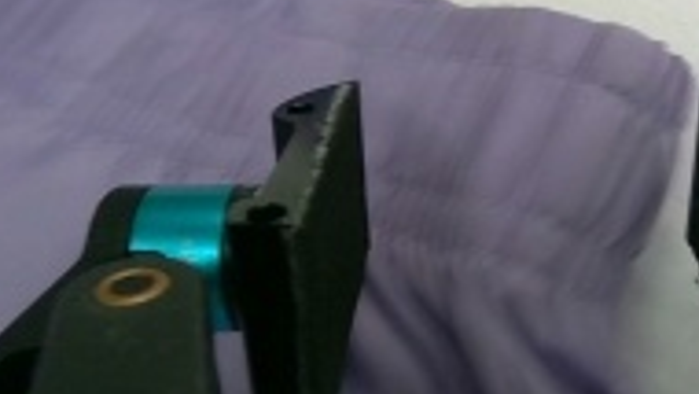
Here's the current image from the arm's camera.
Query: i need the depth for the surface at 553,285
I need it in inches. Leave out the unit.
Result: 3.9
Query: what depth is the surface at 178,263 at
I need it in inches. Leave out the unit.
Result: 2.9
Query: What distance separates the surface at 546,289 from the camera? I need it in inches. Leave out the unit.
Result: 3.9
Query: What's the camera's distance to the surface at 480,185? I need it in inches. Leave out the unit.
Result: 4.1
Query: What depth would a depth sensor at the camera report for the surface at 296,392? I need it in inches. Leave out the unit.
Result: 3.1
